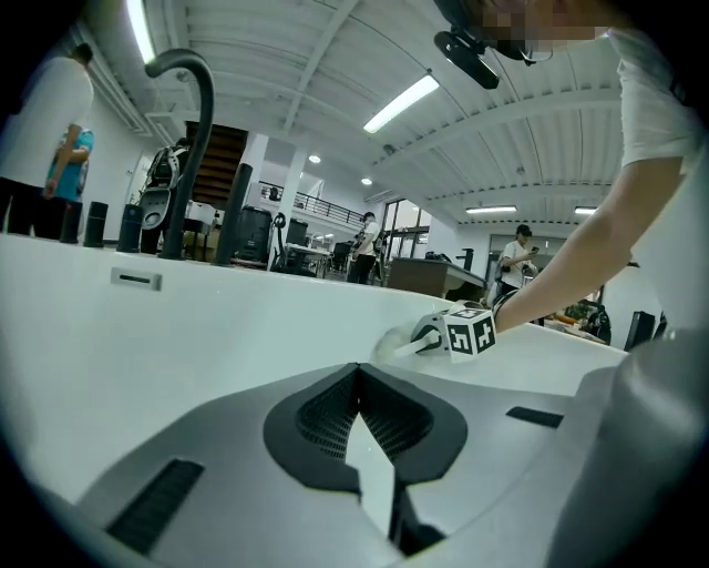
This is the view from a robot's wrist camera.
How far back from the lens is the spot at (359, 139)? -> The spot at (359, 139) sits about 7.7ft away.
From where the camera stands, is the spot at (237, 262) or the spot at (294, 231) closer? -> The spot at (237, 262), I think.
Let me know the depth of the spot at (268, 220). -> Looks like 8.5ft.
Where along the depth axis is the spot at (423, 325), counting from the camera? -> 1.1ft from the camera.
how much deeper in the frame is the spot at (295, 130) than the spot at (221, 264) -> The spot at (295, 130) is 6.3ft farther back.
